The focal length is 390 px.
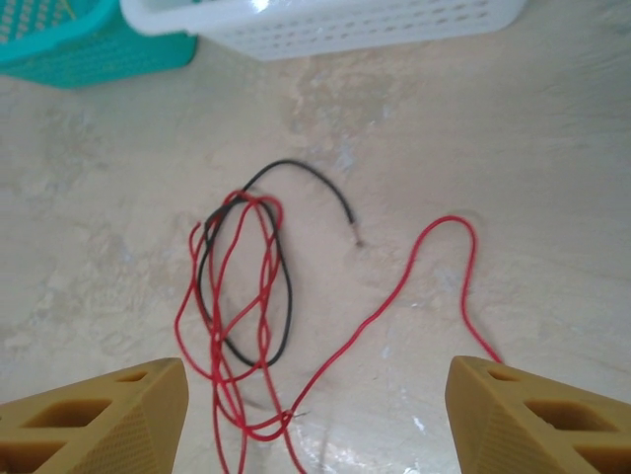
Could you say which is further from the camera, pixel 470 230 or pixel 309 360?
pixel 309 360

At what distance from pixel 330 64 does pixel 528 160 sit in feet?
0.516

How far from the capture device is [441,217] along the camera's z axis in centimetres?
23.9

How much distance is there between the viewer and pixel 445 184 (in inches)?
9.63

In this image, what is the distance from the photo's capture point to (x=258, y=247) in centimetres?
29.6

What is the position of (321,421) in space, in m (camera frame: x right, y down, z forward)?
(0.006, 0.122, 0.254)

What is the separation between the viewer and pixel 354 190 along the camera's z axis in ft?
0.886

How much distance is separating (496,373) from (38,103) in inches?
21.98

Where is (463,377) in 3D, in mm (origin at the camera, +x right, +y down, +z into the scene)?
(33, 31, 85)

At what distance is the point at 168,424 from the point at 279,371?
195 millimetres

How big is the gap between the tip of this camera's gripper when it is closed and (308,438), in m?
0.192

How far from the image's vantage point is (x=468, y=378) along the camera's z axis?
0.270ft

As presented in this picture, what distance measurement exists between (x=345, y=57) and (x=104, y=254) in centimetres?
28.2

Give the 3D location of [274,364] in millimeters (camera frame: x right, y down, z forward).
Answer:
(-27, 92, 275)

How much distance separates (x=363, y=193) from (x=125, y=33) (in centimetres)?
21.3

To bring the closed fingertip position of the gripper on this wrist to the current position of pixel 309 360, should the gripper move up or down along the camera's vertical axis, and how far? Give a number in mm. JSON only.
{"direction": "down", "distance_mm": 52}

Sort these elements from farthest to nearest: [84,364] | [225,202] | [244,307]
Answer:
[84,364], [225,202], [244,307]

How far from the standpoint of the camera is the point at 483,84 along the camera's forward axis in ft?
0.800

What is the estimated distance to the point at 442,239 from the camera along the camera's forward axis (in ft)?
0.788

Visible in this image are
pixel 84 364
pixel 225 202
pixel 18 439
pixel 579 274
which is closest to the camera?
pixel 18 439

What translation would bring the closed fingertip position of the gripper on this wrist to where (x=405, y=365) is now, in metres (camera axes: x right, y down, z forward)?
(0.056, 0.046, 0.144)

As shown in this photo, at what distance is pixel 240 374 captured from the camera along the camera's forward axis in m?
0.286

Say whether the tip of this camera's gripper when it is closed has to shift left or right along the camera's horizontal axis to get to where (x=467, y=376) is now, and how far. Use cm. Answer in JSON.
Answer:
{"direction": "right", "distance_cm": 3.3}

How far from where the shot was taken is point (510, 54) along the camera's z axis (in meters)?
0.240

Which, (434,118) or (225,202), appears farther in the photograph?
(225,202)

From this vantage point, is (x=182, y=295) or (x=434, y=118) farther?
(x=182, y=295)

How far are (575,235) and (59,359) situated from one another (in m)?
0.438
